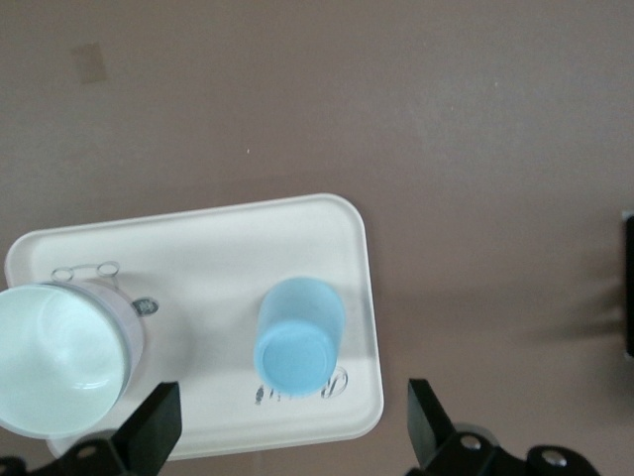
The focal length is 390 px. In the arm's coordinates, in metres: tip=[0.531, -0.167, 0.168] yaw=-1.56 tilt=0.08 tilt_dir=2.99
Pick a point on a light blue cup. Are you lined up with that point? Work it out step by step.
Light blue cup: pixel (302, 314)
Spot straight below the gripper: (308, 296)
Offset right in the picture ≈ -0.003 m
Offset up in the picture ≈ -0.005 m
Picture right, in the arm's axes = (cos(yaw), sin(yaw)) = (cos(-1.56), sin(-1.56)) = (0.011, -1.000)
Picture up, in the arm's axes = (-sin(yaw), cos(yaw)) = (1.000, 0.011)
Move = offset right * picture right + offset up * picture up = -0.003 * (0.011, -1.000) + (-0.005) * (1.000, 0.011) = (-0.005, 0.003) m
Goal = tip + move = (0.531, -0.167) + (-0.005, 0.003) = (0.526, -0.164) m
Distance to move = sqrt((-0.005)^2 + 0.003^2) = 0.006 m
Lined up (within 0.02 m)? 0.006 < 0.02, so yes
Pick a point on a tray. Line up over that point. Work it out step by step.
Tray: pixel (208, 265)
Spot straight below the gripper: (308, 296)
Offset right in the picture ≈ -0.088 m
Offset up in the picture ≈ 0.016 m
Picture right, in the arm's axes = (cos(yaw), sin(yaw)) = (cos(-1.56), sin(-1.56)) = (0.011, -1.000)
Picture up, in the arm's axes = (-sin(yaw), cos(yaw)) = (1.000, 0.011)
Move = offset right * picture right + offset up * picture up = -0.088 * (0.011, -1.000) + 0.016 * (1.000, 0.011) = (0.015, 0.088) m
Goal = tip + move = (0.531, -0.167) + (0.015, 0.088) = (0.546, -0.079) m
Distance to move = sqrt(0.015^2 + 0.088^2) = 0.089 m
Lined up before moving (within 0.02 m)? 0.089 >= 0.02, so no
